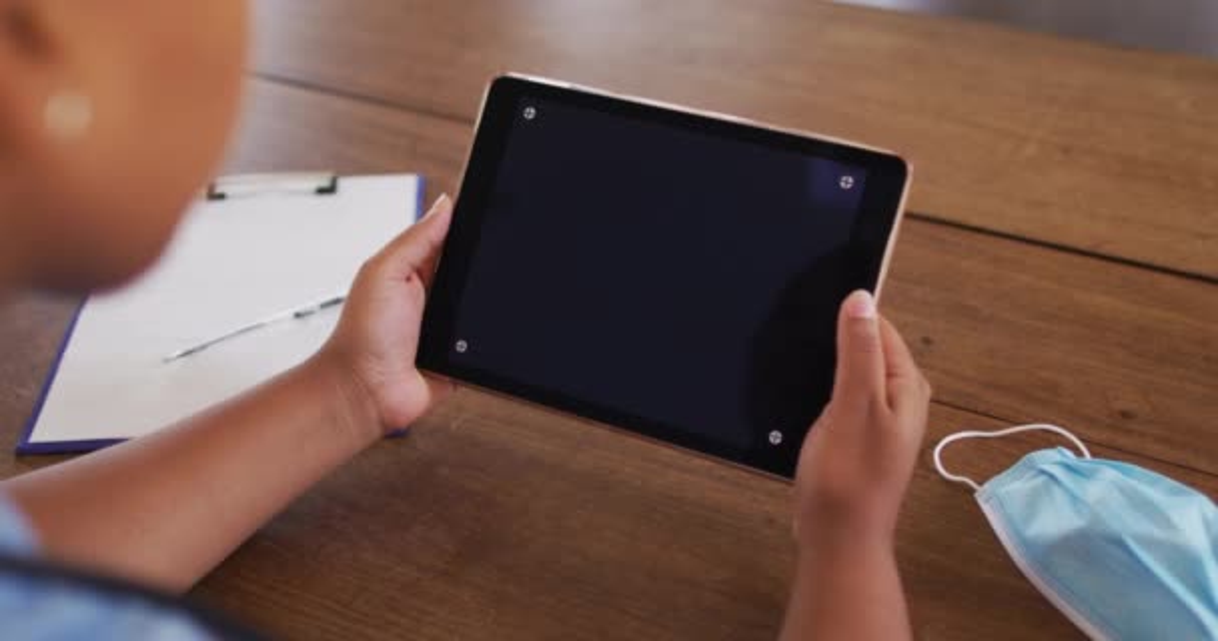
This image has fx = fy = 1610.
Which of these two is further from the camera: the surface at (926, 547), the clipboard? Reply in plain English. The clipboard is farther.
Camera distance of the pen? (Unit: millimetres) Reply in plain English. Maybe 1042 millimetres.
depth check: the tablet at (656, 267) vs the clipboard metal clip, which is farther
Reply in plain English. That would be the clipboard metal clip.
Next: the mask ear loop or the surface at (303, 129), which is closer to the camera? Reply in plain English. The mask ear loop, it seems.
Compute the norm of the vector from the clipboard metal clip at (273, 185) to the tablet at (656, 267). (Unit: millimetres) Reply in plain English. Roughly 357 millimetres.
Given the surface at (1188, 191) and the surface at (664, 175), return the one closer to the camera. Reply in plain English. That's the surface at (664, 175).
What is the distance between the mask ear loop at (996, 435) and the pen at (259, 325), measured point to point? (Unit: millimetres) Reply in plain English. About 468 millimetres.
